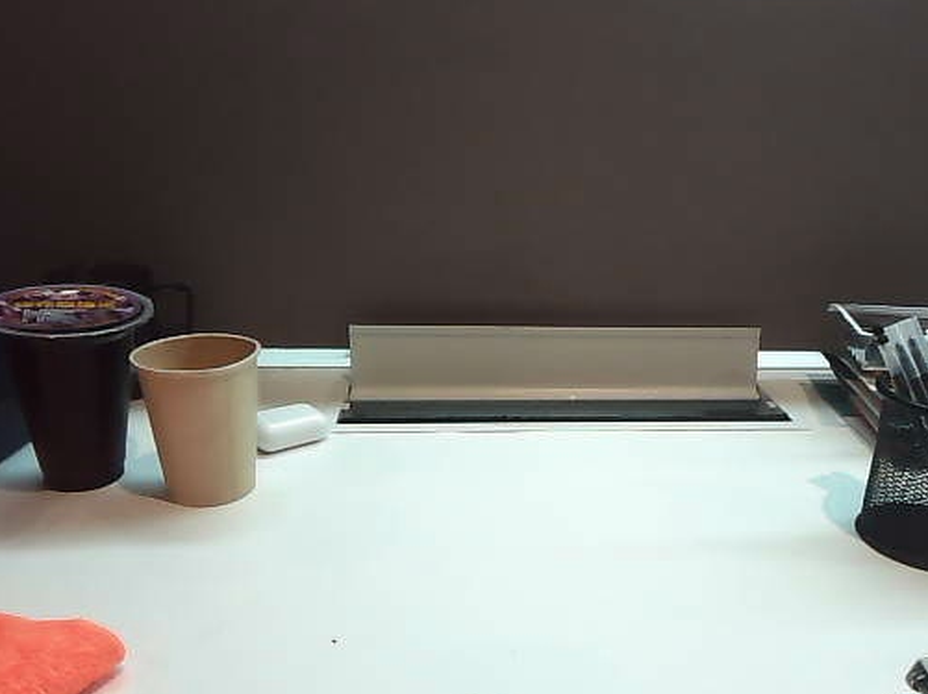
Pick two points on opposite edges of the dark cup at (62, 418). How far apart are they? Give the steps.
Real size ~ 13.2 cm
Opposite edges: (62, 285), (62, 491)
Apparent size = 491 - 285 = 206 px
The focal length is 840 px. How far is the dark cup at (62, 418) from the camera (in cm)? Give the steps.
Depth = focal length * real size / apparent size = 840 * 13.2 / 206 = 53.8 cm
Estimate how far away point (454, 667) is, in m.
0.396
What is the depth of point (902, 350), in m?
0.523
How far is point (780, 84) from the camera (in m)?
0.726
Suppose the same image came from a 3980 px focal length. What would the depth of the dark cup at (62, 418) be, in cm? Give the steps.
Depth = focal length * real size / apparent size = 3980 * 13.2 / 206 = 255.0 cm
